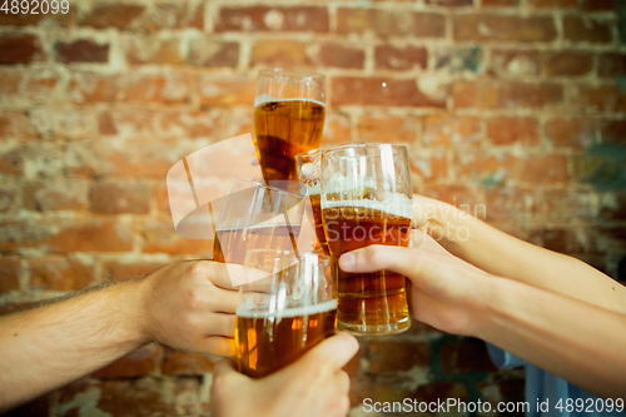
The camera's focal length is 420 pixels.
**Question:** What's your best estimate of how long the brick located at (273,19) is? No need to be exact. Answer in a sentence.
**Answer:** Taking its longest dimension, the brick located at (273,19) measures about 24 centimeters.

